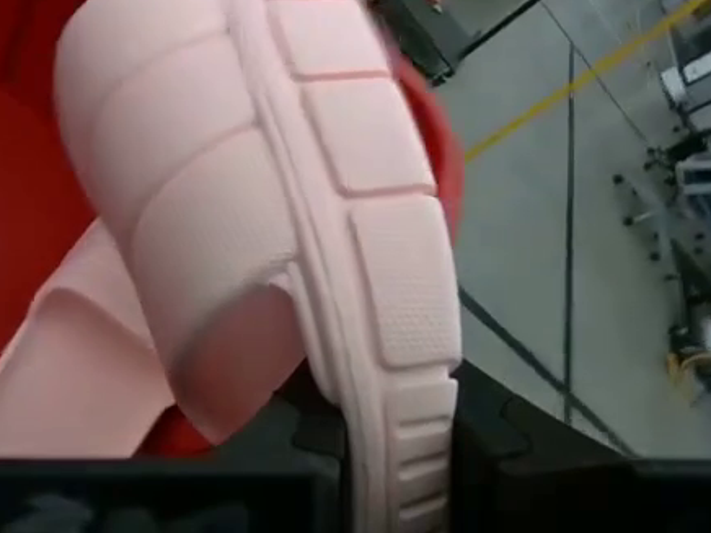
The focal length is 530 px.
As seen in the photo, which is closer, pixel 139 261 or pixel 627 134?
pixel 139 261

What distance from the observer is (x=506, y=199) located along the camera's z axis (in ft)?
8.872

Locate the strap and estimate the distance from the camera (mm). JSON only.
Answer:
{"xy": [191, 256], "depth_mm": 89}

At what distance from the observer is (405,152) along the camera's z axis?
0.086 m

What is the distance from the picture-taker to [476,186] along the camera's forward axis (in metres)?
2.543

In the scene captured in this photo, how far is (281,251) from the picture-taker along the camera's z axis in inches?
3.23

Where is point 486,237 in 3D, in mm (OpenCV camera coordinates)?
(591, -134, 2438)

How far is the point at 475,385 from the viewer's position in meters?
0.078

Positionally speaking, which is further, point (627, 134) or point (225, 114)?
point (627, 134)

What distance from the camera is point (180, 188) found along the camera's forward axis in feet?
0.296

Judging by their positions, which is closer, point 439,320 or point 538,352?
point 439,320

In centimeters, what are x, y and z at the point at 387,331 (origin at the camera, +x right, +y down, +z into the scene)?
(0.5, 0.9, 7.8)

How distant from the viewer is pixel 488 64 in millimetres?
3131

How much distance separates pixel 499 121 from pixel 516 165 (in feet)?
0.887

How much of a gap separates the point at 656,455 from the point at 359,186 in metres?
3.277

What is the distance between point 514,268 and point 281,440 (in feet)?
8.417

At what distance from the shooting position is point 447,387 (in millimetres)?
76

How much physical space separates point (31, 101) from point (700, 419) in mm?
3979
